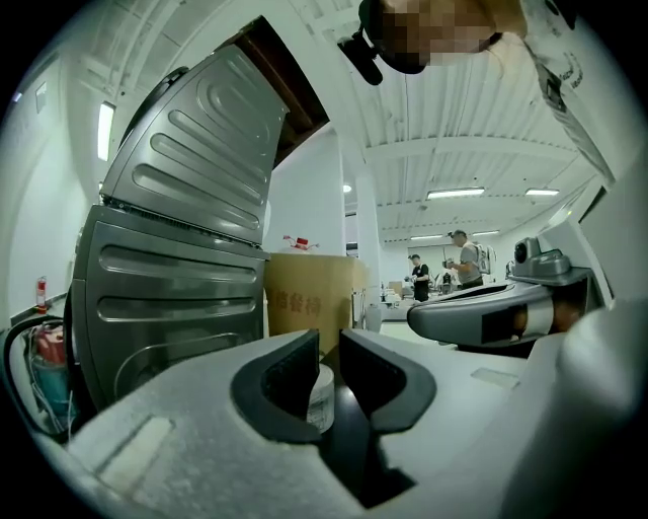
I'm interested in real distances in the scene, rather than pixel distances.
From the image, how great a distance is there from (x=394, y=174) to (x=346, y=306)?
9.036ft

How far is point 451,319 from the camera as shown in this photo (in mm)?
82

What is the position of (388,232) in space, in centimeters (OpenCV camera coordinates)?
(210.7, -80.3, 485.9)

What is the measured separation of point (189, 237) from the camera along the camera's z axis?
286 millimetres

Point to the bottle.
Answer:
(319, 397)

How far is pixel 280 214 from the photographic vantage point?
58.74 inches

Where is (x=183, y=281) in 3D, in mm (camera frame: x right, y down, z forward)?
(-319, 56, 269)

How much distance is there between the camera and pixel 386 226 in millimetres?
4824

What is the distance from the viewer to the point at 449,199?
296.7cm

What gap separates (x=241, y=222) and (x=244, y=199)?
0.079m

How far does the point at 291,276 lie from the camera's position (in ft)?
2.310

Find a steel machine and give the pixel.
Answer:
(172,274)

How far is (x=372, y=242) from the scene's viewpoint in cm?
199.0

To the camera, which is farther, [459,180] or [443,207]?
[443,207]

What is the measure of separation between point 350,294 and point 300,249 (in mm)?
350

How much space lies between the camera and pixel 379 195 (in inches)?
124.03

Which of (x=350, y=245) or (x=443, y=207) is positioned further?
(x=350, y=245)

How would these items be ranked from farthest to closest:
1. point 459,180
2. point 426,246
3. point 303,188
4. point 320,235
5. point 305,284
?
1. point 426,246
2. point 459,180
3. point 303,188
4. point 320,235
5. point 305,284

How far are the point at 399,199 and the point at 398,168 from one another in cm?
109.1
